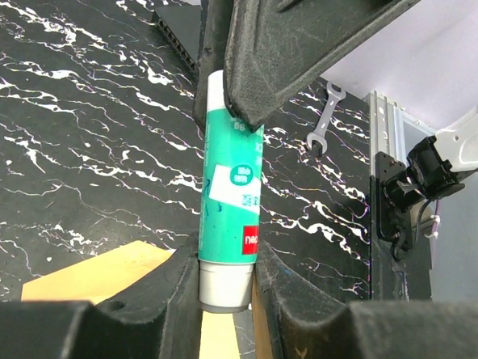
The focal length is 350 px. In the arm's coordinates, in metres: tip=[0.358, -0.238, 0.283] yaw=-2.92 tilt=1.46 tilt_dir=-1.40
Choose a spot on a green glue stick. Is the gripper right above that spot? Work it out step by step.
Green glue stick: pixel (232, 169)
Going straight down, the gripper lands at: (226, 238)
Offset right in the picture ≈ -0.016 m
Offset up in the picture ≈ 0.003 m
Picture right, in the arm's axes = (cos(yaw), sin(yaw)) = (cos(-2.92), sin(-2.92)) = (-0.976, -0.220)
Picture up, in the arm's axes = (-sin(yaw), cos(yaw)) = (0.220, -0.976)
Move = offset right · picture right + offset up · picture up = -0.016 · (-0.976, -0.220) + 0.003 · (0.220, -0.976) = (0.016, 0.001) m
Goal = tip + move = (0.358, -0.238) + (0.016, 0.001) = (0.374, -0.237) m
Distance to move = √(0.016² + 0.001²) = 0.016 m
Lined up (within 0.02 m)? 0.016 < 0.02, so yes
